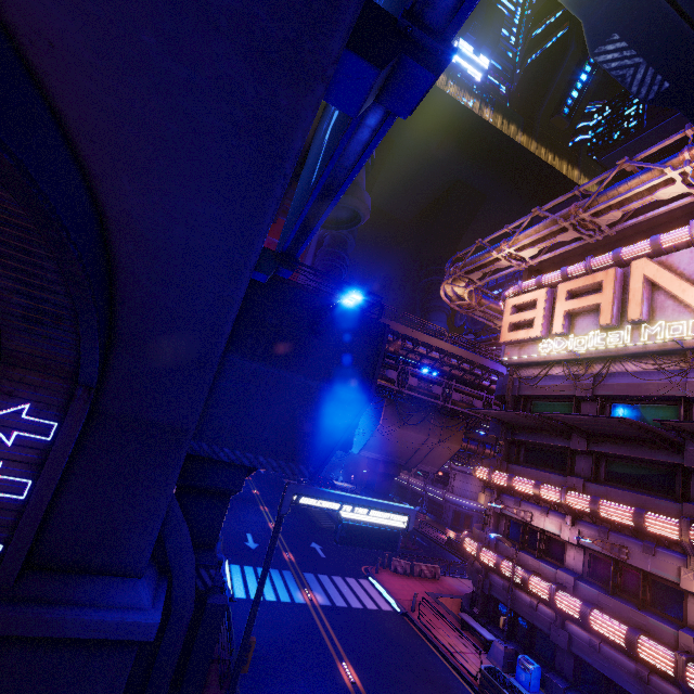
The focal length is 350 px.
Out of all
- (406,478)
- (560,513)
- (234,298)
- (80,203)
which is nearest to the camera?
(80,203)

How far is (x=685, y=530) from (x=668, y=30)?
16911mm

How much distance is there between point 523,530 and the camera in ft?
67.8

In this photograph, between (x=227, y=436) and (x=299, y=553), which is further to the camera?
(x=299, y=553)

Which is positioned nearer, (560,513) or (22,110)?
(22,110)

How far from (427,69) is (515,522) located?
25.2 metres

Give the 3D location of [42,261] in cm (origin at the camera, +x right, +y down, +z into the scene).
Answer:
(-552, -154, 629)

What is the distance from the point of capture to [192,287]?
23.8 ft

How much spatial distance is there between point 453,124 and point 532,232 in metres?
62.6

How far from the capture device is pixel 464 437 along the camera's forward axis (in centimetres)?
4016

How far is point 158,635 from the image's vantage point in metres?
10.4

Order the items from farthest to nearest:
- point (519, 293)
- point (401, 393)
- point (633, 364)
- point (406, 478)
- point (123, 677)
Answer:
point (406, 478), point (401, 393), point (519, 293), point (633, 364), point (123, 677)

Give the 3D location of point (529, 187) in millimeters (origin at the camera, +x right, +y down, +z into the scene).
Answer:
(40809, -35723, 77500)

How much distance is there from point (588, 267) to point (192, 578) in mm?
25163

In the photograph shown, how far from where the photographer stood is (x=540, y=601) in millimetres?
18422

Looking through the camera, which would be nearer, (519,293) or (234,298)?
(234,298)

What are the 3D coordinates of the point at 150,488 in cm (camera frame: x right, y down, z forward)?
(-528, 380, 931)

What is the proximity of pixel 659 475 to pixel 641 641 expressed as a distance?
22.2 feet

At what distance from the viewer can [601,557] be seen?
17062mm

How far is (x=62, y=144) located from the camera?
4.18 m

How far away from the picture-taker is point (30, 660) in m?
7.72

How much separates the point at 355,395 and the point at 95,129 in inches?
363

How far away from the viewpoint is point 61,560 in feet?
27.7
